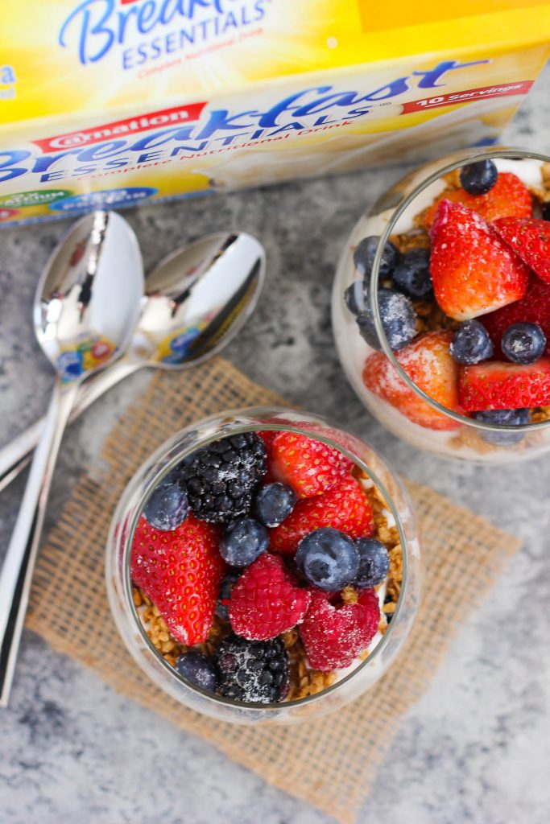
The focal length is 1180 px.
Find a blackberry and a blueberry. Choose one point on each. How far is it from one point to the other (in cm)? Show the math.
Blackberry: pixel (225, 477), depth ≈ 32.6 cm
Blueberry: pixel (328, 559), depth ≈ 32.3 cm
Gap across the image ≈ 3.6 cm
Depth gap = 32.6 − 32.3 = 0.3 cm
Distance = √(gap across the image² + depth gap²) = √(3.6² + 0.3²) = 3.6 cm
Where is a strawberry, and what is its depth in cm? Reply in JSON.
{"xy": [179, 574], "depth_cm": 33.1}
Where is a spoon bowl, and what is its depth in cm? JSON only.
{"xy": [90, 296], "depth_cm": 39.1}
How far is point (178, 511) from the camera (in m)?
0.327
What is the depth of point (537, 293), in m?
0.343
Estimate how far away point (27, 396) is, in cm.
40.2
